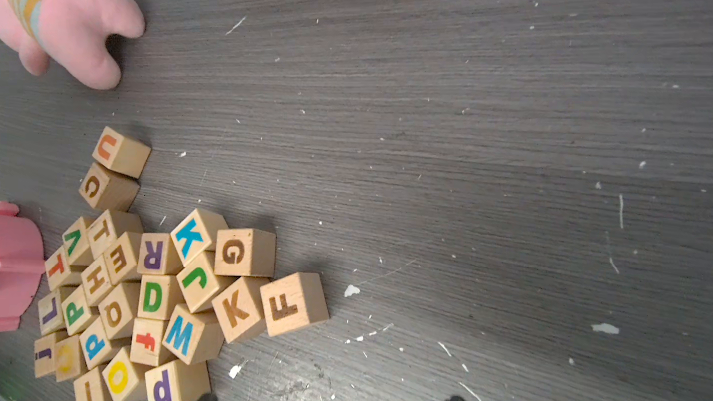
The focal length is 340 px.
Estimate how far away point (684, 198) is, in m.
0.162
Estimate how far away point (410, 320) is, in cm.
20.4
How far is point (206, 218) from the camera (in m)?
0.243
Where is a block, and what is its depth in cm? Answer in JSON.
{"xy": [292, 298], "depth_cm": 20.3}
